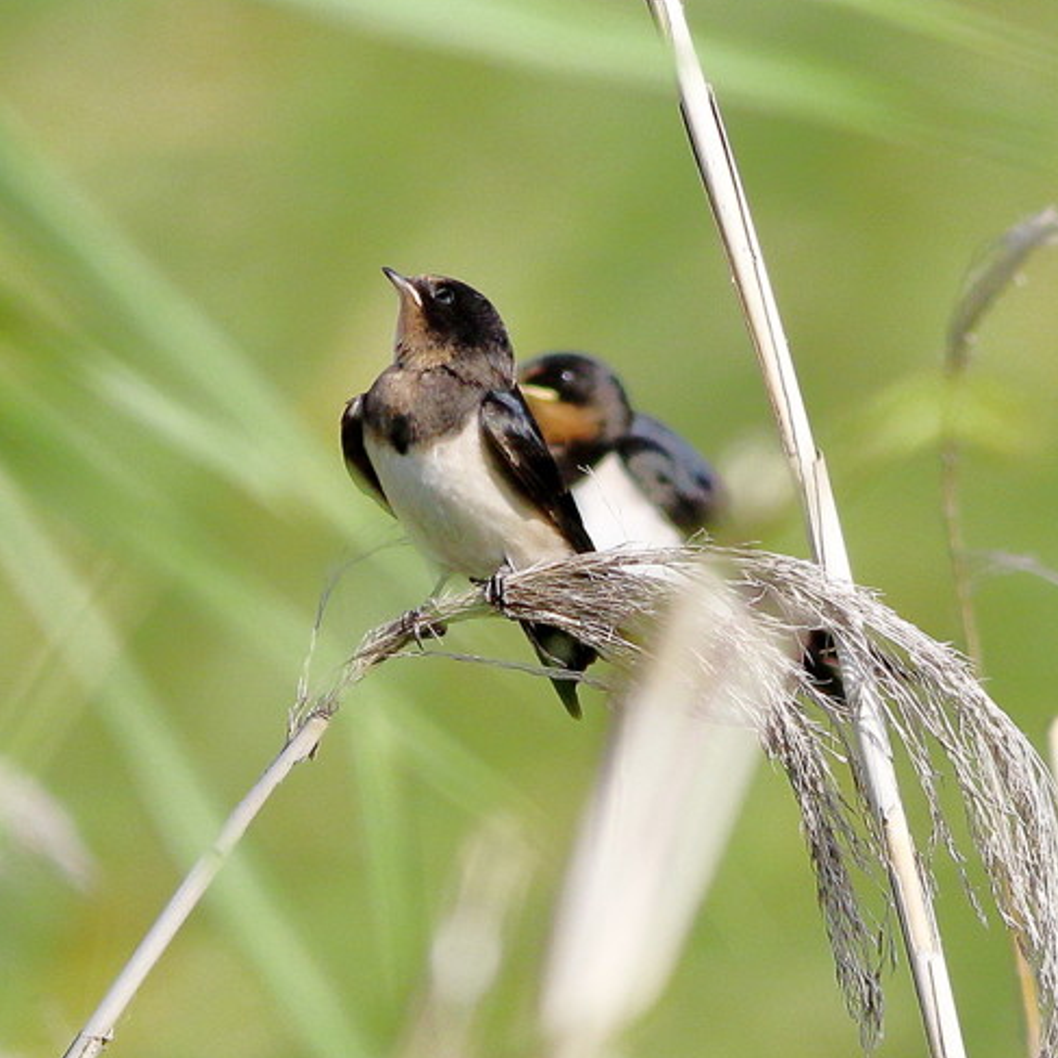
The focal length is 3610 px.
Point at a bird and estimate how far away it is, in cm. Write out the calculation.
Pixel: (463, 452)
Opposite edges: (387, 270), (574, 713)
Size in pixels = √((574 − 387)² + (713 − 270)²) = 481 px
True size ≈ 15.2 cm
Distance = focal length × true size ÷ size in pixels = 3610 × 15.2 ÷ 481 = 114.1 cm
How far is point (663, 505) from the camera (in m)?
1.112
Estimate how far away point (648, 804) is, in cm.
75.2
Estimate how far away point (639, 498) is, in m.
1.120
